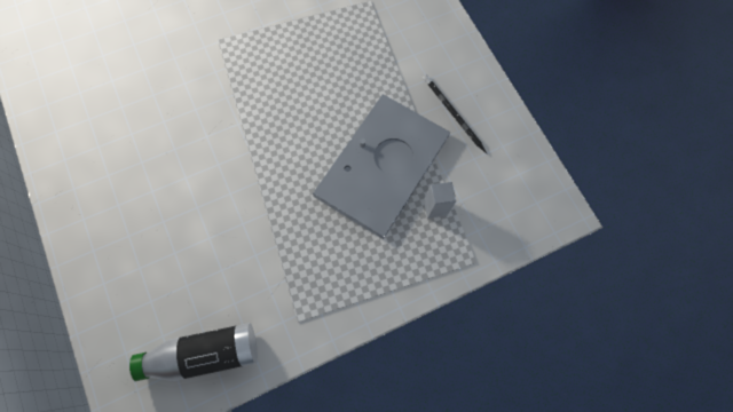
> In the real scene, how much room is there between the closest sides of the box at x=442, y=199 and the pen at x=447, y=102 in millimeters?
89 millimetres.
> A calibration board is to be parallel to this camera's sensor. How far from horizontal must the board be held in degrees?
18 degrees.
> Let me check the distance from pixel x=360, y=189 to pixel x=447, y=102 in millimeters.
182 millimetres.
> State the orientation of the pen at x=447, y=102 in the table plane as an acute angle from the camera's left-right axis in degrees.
56 degrees.
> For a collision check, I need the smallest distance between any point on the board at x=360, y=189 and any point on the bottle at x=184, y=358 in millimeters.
175 millimetres.
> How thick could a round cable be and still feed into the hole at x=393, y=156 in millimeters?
53 millimetres.
